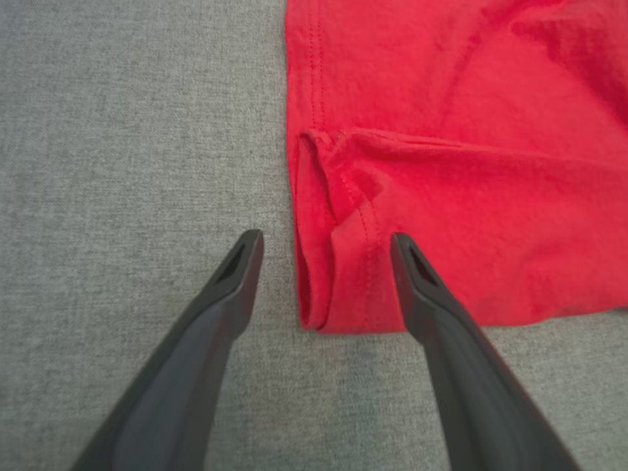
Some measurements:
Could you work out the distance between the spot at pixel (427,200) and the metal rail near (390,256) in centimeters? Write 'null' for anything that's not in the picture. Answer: null
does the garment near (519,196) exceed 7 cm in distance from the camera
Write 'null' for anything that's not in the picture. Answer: Yes
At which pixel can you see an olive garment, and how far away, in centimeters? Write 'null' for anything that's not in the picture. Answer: null
